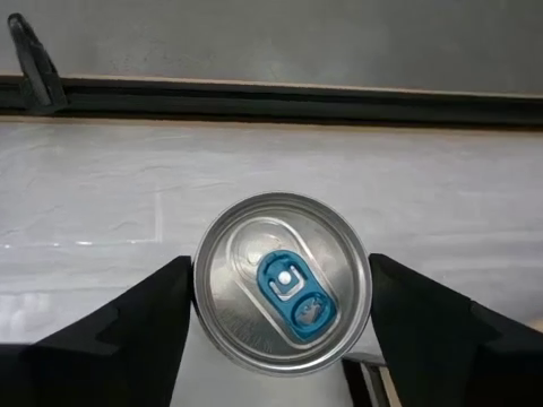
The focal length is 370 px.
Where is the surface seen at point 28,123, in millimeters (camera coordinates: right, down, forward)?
(-170, -56, 241)

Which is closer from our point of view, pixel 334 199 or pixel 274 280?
pixel 274 280

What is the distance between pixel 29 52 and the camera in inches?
8.53

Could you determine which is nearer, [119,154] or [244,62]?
[119,154]

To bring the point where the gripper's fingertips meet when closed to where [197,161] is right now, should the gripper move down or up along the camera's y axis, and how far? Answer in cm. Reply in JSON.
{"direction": "up", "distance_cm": 5.0}

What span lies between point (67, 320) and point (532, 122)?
0.36 meters

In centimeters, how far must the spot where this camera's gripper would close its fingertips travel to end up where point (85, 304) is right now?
15.8

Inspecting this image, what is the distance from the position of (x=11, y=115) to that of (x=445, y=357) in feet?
0.94

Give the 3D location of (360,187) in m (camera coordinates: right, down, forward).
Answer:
(0.062, -0.012, 0.266)

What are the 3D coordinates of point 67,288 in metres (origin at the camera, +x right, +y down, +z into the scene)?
(-0.125, 0.052, 0.213)

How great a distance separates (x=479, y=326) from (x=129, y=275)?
200 mm

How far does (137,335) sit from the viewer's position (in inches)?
2.38

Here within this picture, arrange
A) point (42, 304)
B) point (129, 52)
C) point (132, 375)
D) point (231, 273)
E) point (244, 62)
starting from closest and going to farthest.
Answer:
point (132, 375), point (231, 273), point (42, 304), point (129, 52), point (244, 62)

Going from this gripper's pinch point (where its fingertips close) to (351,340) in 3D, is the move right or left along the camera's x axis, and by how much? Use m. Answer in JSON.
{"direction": "right", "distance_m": 0.021}

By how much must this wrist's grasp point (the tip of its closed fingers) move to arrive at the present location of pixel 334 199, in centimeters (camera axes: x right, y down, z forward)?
(4.3, -2.3, 15.0)

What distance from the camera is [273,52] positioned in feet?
1.07

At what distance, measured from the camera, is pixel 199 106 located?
255 millimetres

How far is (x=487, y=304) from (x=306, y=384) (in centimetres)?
13.2

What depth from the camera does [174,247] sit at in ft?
0.76

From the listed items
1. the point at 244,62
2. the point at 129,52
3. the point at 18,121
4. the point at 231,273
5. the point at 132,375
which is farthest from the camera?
the point at 244,62

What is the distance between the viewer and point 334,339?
0.10 m

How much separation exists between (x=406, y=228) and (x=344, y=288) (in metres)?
0.17

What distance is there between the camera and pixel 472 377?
0.06 m

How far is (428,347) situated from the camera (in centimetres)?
7.3

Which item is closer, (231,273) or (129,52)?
(231,273)

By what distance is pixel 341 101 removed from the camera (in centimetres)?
27.6

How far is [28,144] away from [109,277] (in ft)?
0.36
